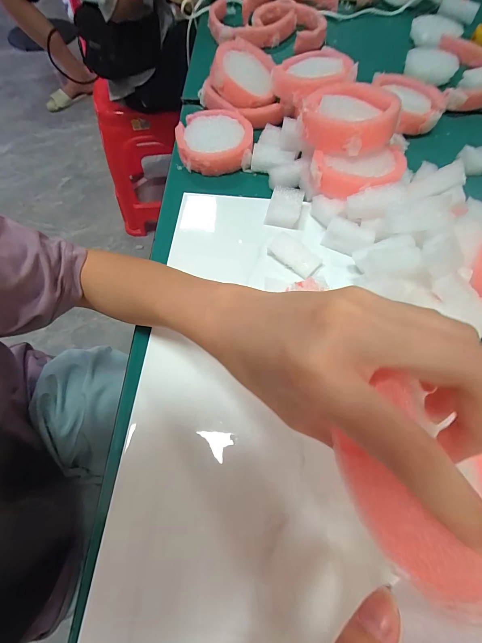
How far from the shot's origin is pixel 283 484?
22.5 centimetres

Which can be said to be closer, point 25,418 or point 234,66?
point 25,418

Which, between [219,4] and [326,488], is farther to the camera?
[219,4]

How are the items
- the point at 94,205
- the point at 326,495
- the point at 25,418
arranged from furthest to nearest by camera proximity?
1. the point at 94,205
2. the point at 25,418
3. the point at 326,495

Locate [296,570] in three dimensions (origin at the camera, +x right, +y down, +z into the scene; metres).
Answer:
(0.038, 0.171, 0.203)

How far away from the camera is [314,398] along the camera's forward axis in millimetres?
93

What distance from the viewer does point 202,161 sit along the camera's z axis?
0.363 m

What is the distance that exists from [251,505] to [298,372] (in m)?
0.182

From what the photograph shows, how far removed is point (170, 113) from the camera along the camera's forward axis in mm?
841

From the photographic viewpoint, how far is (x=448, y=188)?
0.974ft

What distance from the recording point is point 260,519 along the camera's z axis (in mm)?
221

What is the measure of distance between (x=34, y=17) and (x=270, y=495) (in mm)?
2102

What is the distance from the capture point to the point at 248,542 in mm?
217

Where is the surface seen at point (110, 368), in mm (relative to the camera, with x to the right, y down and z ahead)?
(-191, 68, 430)

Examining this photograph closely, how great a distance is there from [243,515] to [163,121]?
3.339ft

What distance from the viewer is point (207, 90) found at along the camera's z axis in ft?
1.419

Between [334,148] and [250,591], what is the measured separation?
1.327 feet

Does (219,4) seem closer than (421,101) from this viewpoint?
No

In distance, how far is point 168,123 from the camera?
0.885 meters

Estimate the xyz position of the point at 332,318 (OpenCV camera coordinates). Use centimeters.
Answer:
(3.0, -0.1, 9.8)

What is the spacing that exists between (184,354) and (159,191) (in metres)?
1.405

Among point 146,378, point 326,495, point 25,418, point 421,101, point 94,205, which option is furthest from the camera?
point 94,205

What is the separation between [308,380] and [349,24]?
78.1 cm
